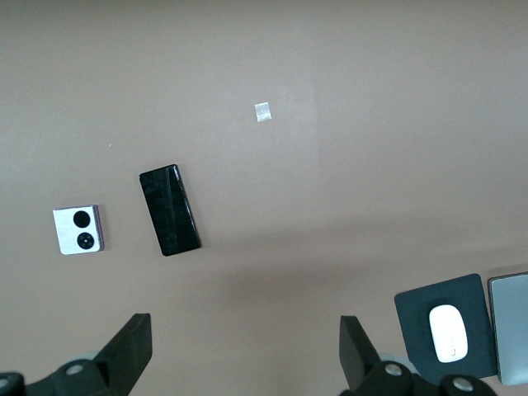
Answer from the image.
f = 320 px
Input: Which way must the long slim black phone move to reach the white mouse, left or right?
A. right
B. left
Output: A
Input: Is the long slim black phone less than 4 centimetres in width?
A. No
B. Yes
Output: A
Input: In the wrist camera image, which vertical direction is the long slim black phone from the white mouse? Select down or up.
A. up
B. down
Output: A
Input: Is the white mouse too wide to fit between the fingers when they open to 2.7 centimetres?
A. No
B. Yes
Output: B
